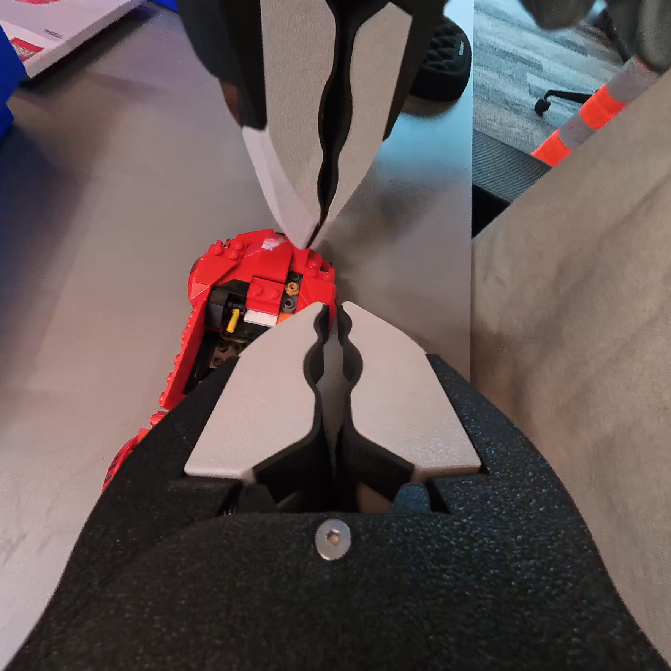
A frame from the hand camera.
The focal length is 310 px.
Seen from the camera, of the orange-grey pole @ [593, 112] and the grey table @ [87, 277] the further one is the orange-grey pole.
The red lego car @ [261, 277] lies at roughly 6 inches from the camera.
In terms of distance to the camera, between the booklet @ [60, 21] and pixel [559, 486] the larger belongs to the booklet @ [60, 21].
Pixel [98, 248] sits 6 inches from the camera.
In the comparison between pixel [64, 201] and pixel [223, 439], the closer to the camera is pixel [223, 439].
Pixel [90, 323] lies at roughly 6 inches from the camera.
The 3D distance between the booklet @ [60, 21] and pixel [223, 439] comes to 13 inches.
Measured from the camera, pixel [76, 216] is 7 inches away.
